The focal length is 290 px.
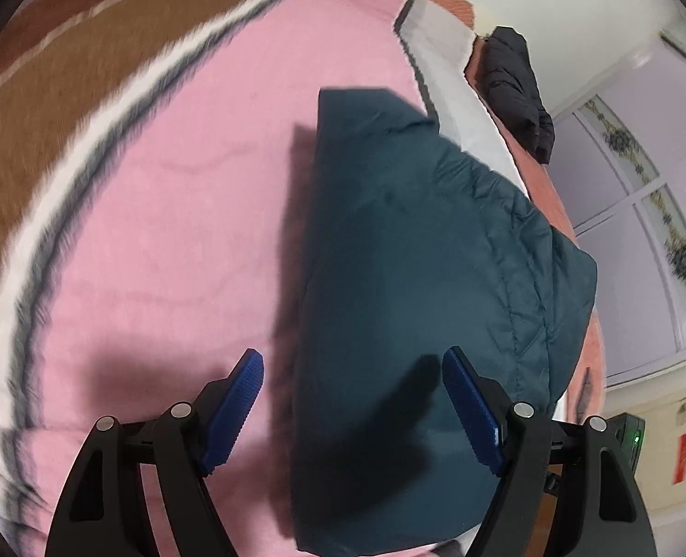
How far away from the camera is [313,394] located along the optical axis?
4.74 inches

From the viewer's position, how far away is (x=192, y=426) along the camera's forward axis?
0.07 meters

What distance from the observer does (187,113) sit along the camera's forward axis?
193mm

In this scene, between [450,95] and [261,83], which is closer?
[261,83]

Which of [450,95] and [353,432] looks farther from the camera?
[450,95]

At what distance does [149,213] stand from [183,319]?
75 mm

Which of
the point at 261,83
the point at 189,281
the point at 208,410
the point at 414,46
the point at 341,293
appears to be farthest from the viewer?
the point at 414,46

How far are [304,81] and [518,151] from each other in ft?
2.07

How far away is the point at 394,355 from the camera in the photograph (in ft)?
0.39

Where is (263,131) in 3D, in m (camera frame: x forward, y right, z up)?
(0.224, -0.071, 0.130)

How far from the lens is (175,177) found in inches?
6.76

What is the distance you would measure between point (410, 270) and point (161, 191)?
17.0 centimetres

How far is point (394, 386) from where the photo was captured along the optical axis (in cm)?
11.3

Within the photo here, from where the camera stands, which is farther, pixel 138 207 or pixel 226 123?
pixel 226 123

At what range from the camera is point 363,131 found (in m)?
0.18

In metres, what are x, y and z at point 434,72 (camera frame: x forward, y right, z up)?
(0.541, 0.217, 0.502)

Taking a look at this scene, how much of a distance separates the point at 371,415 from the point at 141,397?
0.12 m

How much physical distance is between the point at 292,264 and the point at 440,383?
12.5cm

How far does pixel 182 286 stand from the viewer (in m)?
0.15

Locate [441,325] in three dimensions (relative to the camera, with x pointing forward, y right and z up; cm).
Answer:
(12.5, 4.5, -2.2)

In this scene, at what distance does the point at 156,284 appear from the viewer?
14.6 cm

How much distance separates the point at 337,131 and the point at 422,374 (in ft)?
0.54

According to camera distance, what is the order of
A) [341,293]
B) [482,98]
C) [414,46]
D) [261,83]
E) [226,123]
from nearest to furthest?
[341,293], [226,123], [261,83], [414,46], [482,98]
